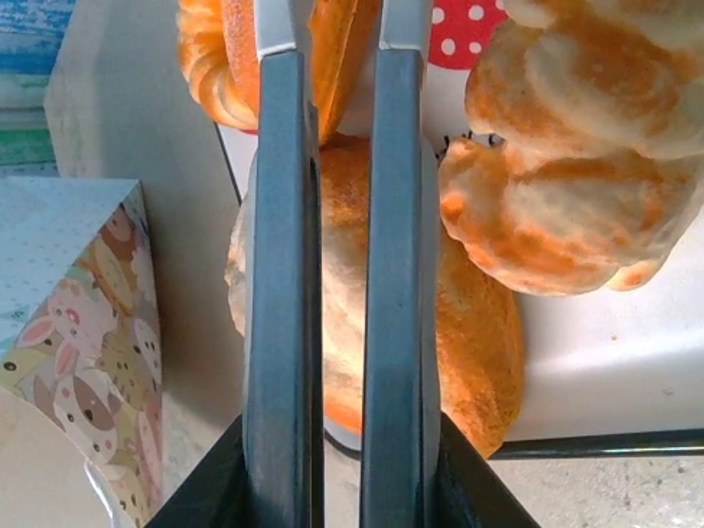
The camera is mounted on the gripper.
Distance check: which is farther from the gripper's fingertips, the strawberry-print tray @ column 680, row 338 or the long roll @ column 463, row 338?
The strawberry-print tray.
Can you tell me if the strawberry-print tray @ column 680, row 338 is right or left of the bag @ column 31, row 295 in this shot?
Right.
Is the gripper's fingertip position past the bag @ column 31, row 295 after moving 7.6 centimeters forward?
No.
